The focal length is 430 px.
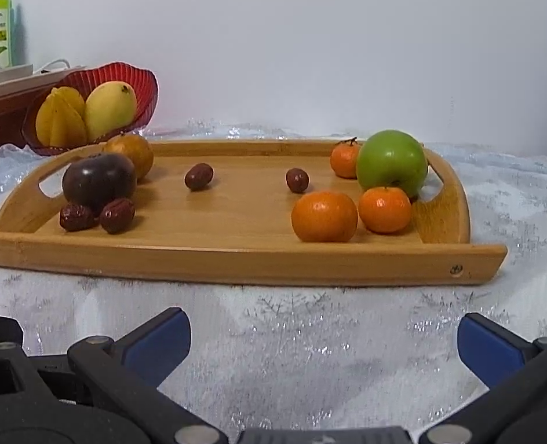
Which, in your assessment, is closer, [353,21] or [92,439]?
[92,439]

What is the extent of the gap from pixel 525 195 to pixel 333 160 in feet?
0.67

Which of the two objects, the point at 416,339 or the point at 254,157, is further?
the point at 254,157

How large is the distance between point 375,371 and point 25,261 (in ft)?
0.79

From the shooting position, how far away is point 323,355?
20.3cm

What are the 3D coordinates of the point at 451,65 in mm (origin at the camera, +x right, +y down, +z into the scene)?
(293, -263, 645)

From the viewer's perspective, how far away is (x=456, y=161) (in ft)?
1.61

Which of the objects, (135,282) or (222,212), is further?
(222,212)

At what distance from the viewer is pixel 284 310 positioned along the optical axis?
0.23 meters

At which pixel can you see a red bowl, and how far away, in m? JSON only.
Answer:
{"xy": [145, 83], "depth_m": 0.631}

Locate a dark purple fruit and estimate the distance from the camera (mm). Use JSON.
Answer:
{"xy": [99, 182], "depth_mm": 316}

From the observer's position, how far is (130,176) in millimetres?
337

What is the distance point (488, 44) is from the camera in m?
0.61

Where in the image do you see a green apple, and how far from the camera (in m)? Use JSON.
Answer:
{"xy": [391, 162], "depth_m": 0.311}

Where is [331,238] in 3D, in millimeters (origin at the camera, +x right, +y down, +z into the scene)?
(34, 10, 257)

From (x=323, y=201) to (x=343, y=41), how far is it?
51.1cm

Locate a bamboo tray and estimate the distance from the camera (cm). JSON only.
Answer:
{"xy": [238, 258], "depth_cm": 24.5}

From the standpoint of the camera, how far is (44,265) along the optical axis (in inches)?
10.50

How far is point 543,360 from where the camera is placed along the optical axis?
73 millimetres

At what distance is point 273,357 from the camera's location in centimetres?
20.4

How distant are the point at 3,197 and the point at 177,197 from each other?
0.755 ft
